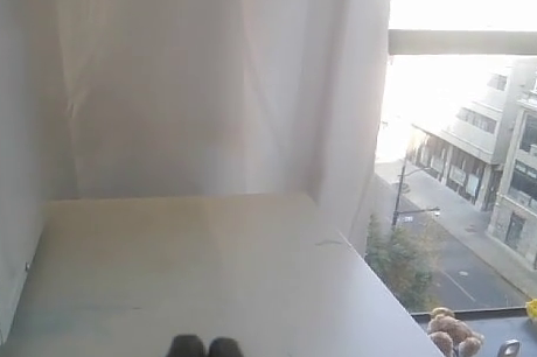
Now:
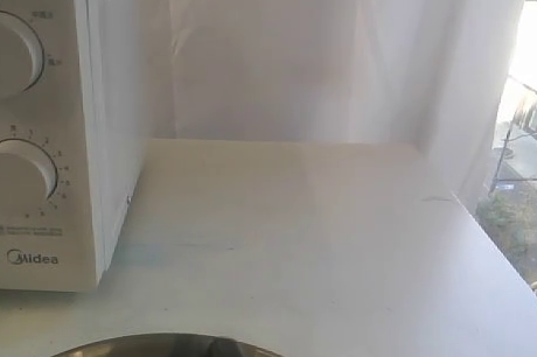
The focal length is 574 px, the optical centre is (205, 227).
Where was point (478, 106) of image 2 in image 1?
[358, 154]
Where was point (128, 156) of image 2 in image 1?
[25, 224]
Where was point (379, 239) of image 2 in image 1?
[278, 286]
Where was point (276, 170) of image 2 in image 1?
[178, 226]
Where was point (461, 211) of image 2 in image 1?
[351, 253]
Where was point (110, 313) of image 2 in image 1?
out of view
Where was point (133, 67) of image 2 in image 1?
[25, 135]
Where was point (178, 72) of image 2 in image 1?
[75, 135]
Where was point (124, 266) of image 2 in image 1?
[24, 337]
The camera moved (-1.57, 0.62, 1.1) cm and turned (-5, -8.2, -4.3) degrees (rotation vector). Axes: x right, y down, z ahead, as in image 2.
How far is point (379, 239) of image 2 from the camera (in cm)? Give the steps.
Match in image 1: (278, 286)
Lens distortion: small
Corrected for the turn = (278, 286) rotated by (5, 8.2, 4.3) degrees = (360, 245)
Disparity in x = 360 - 379 = -19 px
Pixels from centre = 360 - 205 = 155 px
Depth = (focal length · move right - pixels from centre · move ahead) / disparity = (574 · (-1.57) - 155 · 1.1) / (-19) = (-901.18 - 170.5) / (-19) = -1071.68 / (-19) = 56.4 cm
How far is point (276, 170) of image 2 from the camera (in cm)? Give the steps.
Match in image 1: (178, 226)
Lens distortion: small
Corrected for the turn = (178, 226) rotated by (5, 8.2, 4.3) degrees = (262, 177)
Disparity in x = 262 - 276 = -14 px
Pixels from centre = 262 - 205 = 57 px
Depth = (focal length · move right - pixels from centre · move ahead) / disparity = (574 · (-1.57) - 57 · 1.1) / (-14) = (-901.18 - 62.7) / (-14) = -963.88 / (-14) = 68.8 cm
